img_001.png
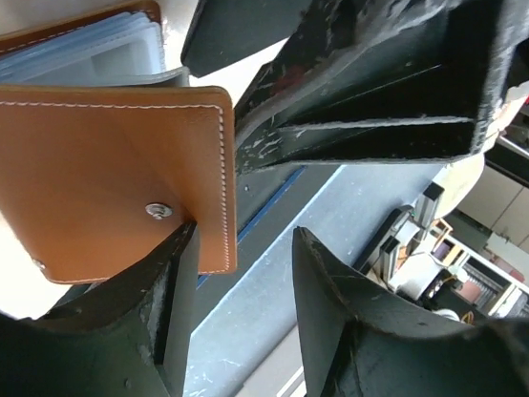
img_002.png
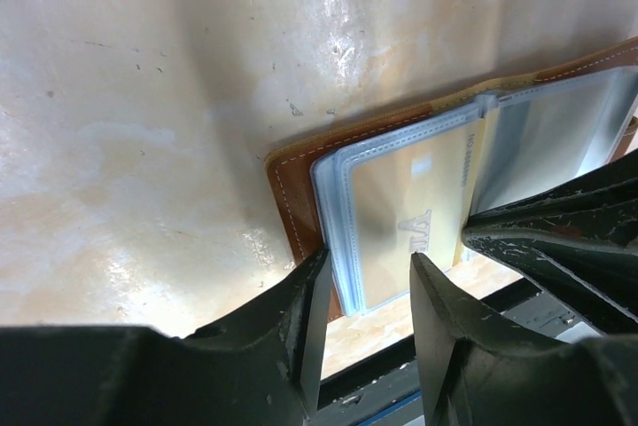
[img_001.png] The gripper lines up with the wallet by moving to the left.
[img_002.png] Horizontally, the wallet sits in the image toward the right.
